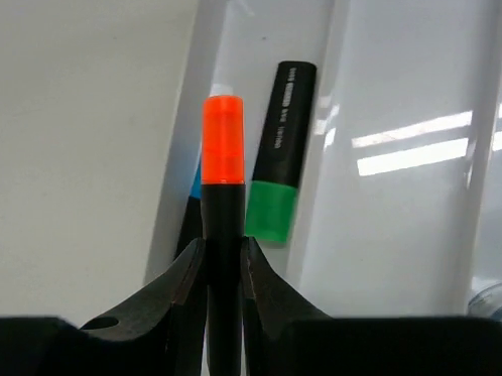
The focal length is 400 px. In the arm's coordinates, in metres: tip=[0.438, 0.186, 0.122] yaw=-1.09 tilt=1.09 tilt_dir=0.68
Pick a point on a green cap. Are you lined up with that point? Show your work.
Green cap: at (272, 202)
Spot straight below the gripper: (225, 246)
Gap right in the picture ≈ -0.002 m
Gap up in the picture ≈ 0.028 m
Picture right, in the arm's axes = (cos(yaw), sin(yaw)) = (cos(-1.09), sin(-1.09)) = (0.462, -0.887)
Picture up, in the arm's axes = (-sin(yaw), cos(yaw)) = (0.887, 0.462)
Move = gap right × picture right + gap up × picture up = -0.002 × (0.462, -0.887) + 0.028 × (0.887, 0.462) = (0.024, 0.015) m
New position = tip + move = (0.438, 0.186) + (0.024, 0.015) = (0.462, 0.201) m
Distance to move = √(0.024² + 0.015²) = 0.028 m
Lined up (within 0.02 m)? 0.028 ≥ 0.02, so no
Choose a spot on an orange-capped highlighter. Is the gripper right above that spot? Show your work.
Orange-capped highlighter: at (223, 141)
Spot straight below the gripper: (225, 246)
Gap right in the picture ≈ 0.005 m
Gap up in the picture ≈ 0.037 m
Picture right, in the arm's axes = (cos(yaw), sin(yaw)) = (cos(-1.09), sin(-1.09)) = (0.462, -0.887)
Picture up, in the arm's axes = (-sin(yaw), cos(yaw)) = (0.887, 0.462)
Move = gap right × picture right + gap up × picture up = 0.005 × (0.462, -0.887) + 0.037 × (0.887, 0.462) = (0.035, 0.013) m
New position = tip + move = (0.438, 0.186) + (0.035, 0.013) = (0.473, 0.199) m
Distance to move = √(0.035² + 0.013²) = 0.037 m
Lined up (within 0.02 m)? 0.037 ≥ 0.02, so no
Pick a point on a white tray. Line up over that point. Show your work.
White tray: at (402, 28)
Spot straight below the gripper: (225, 246)
Gap right in the picture ≈ 0.073 m
Gap up in the picture ≈ 0.123 m
Picture right, in the arm's axes = (cos(yaw), sin(yaw)) = (cos(-1.09), sin(-1.09)) = (0.462, -0.887)
Picture up, in the arm's axes = (-sin(yaw), cos(yaw)) = (0.887, 0.462)
Move = gap right × picture right + gap up × picture up = 0.073 × (0.462, -0.887) + 0.123 × (0.887, 0.462) = (0.143, -0.008) m
New position = tip + move = (0.438, 0.186) + (0.143, -0.008) = (0.581, 0.178) m
Distance to move = √(0.143² + (-0.008)²) = 0.143 m
Lined up before moving (within 0.02 m)? 0.143 ≥ 0.02, so no
